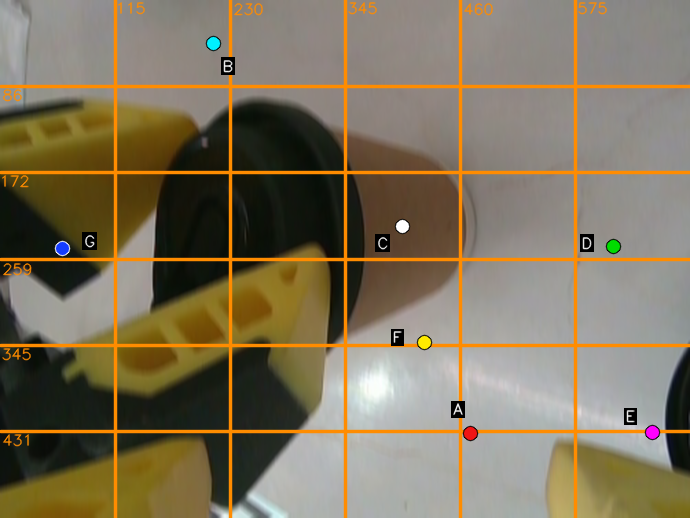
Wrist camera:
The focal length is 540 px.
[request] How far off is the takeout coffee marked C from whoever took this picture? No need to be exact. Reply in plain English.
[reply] It's about 18 centimetres away.
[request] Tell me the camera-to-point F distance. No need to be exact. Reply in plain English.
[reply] Roughly 25 centimetres from the viewpoint.
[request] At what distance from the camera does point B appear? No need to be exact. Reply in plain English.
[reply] Its depth is about 34 centimetres.
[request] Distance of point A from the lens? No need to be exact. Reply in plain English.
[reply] Approximately 24 centimetres.
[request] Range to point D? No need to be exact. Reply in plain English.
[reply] The depth is 19 centimetres.
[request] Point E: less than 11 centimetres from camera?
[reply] No.
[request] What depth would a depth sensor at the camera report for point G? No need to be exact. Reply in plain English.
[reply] It's 18 centimetres away.
